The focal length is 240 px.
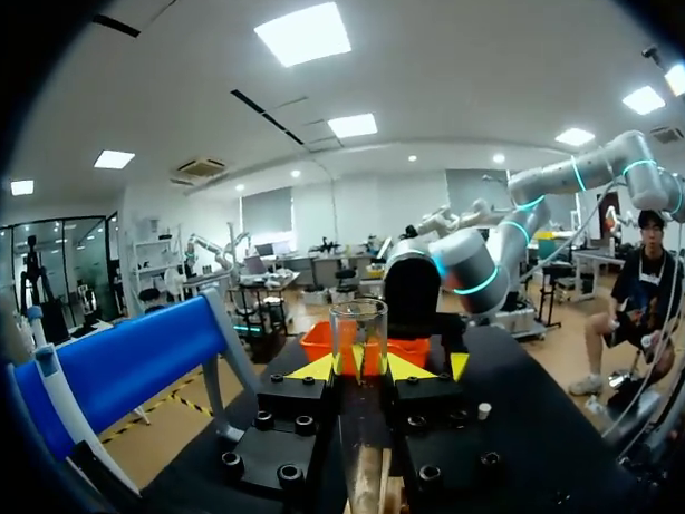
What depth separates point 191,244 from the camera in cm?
230.8

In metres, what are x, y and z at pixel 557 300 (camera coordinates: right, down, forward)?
(3.168, 0.612, 2.392)

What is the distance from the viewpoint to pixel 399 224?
16.560 ft

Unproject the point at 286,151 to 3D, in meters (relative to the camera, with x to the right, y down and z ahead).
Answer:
(-0.942, -1.741, 3.550)

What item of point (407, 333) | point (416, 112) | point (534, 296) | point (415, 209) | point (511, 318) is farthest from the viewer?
point (415, 209)

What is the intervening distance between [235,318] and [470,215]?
267.3cm

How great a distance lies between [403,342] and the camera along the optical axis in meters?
0.587

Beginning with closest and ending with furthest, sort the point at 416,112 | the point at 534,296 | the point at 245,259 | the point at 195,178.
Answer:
the point at 245,259 < the point at 416,112 < the point at 534,296 < the point at 195,178

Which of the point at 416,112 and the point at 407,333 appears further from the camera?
the point at 416,112

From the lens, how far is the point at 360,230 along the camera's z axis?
5.247 m

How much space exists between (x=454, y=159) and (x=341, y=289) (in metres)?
3.391

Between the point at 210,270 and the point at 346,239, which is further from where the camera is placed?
the point at 346,239

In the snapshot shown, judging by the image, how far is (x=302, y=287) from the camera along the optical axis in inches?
207.80

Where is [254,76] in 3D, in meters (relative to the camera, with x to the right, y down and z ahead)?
(-0.812, -1.618, 1.554)

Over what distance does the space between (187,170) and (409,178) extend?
448.0 centimetres

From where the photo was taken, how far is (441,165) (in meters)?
4.503

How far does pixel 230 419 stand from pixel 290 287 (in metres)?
5.192

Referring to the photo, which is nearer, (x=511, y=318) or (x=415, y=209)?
(x=511, y=318)

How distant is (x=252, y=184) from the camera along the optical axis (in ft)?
16.007

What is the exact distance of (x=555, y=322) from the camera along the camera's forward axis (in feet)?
5.910

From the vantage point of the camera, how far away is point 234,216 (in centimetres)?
588.2

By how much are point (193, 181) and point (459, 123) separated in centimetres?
475.0

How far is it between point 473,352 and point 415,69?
2.319 meters
